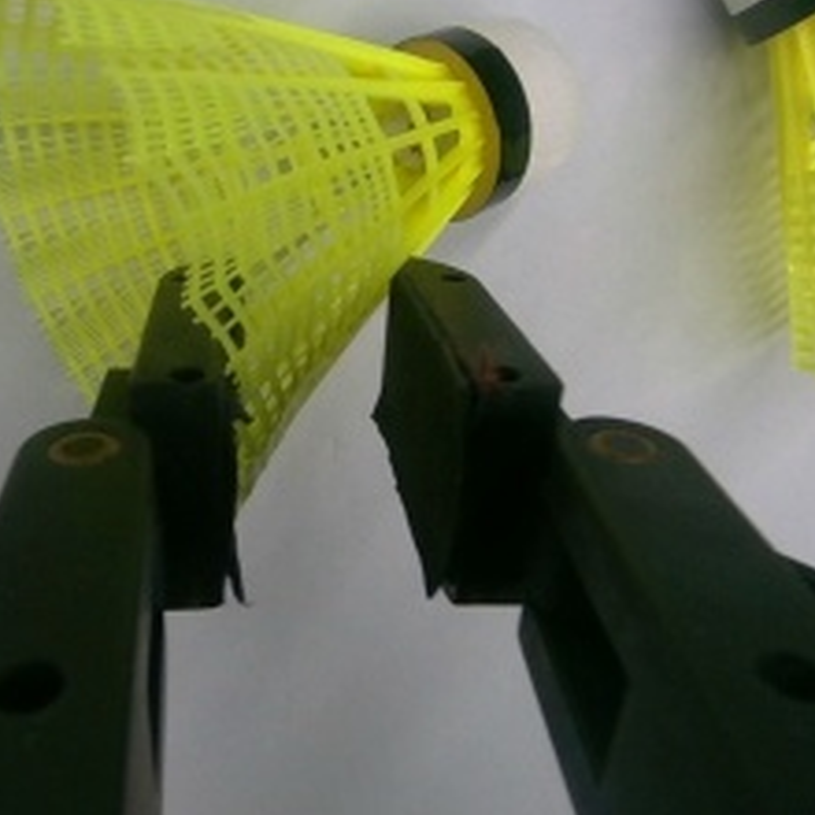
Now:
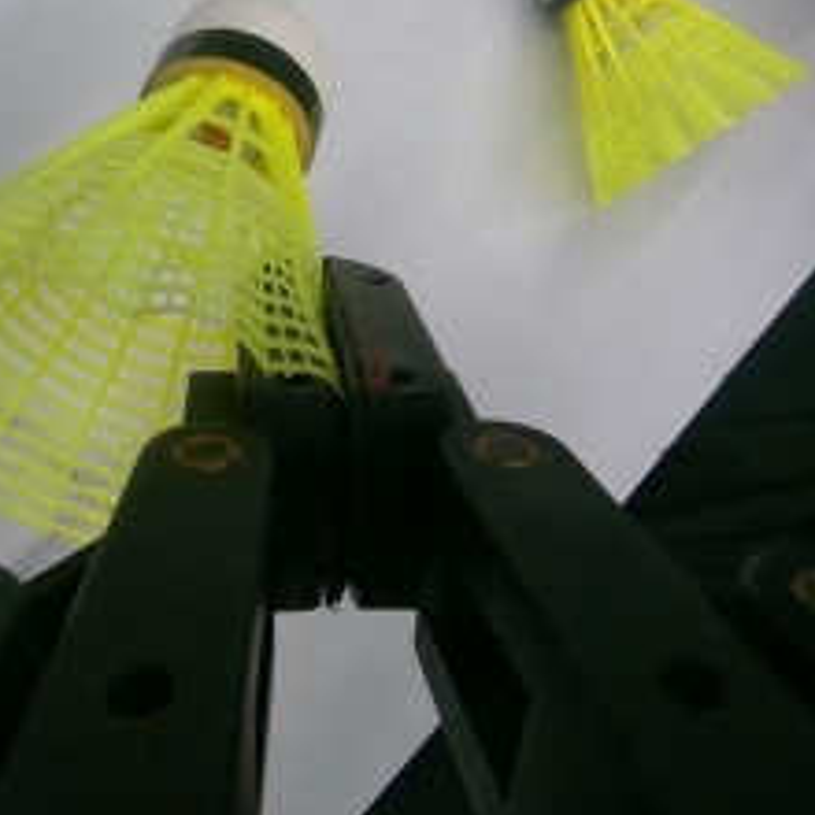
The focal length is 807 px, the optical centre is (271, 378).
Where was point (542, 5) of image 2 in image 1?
[723, 15]
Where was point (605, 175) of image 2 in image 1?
out of view
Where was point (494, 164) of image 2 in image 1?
[622, 295]
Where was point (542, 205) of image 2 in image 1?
[694, 350]
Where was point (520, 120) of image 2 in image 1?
[668, 216]
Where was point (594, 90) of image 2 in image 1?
out of view
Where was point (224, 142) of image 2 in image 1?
moved
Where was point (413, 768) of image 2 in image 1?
out of view
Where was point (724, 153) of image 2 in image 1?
out of view
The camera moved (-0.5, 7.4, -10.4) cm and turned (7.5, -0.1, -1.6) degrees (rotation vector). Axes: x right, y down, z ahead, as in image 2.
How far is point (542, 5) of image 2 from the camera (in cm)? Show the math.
Same point in image 1: (723, 15)
Lens distortion: small
Corrected for the turn = (723, 15) rotated by (-7.5, 0.1, 1.6) degrees = (712, 147)
Disparity in x = 712 - 542 = 170 px
Pixels from centre = 712 - 271 = 441 px
Depth = (focal length · move right - pixels from centre · move ahead) / disparity = (807 · (-0.5) - 441 · (-10.4)) / 170 = (-403.5 - (-4586.4)) / 170 = 4182.9 / 170 = 24.6 cm
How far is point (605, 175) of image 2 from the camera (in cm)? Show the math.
Same point in image 1: out of view, so can't triangulate
Depth ≈ 23.9 cm
